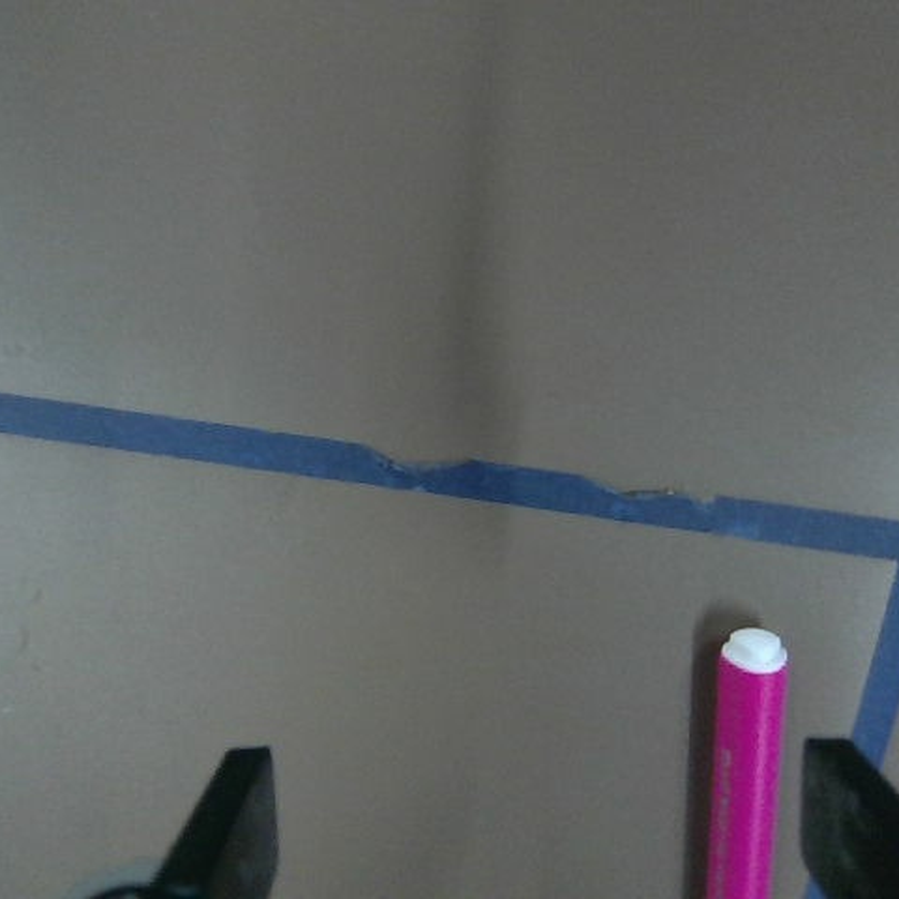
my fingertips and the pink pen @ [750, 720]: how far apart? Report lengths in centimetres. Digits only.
7.3

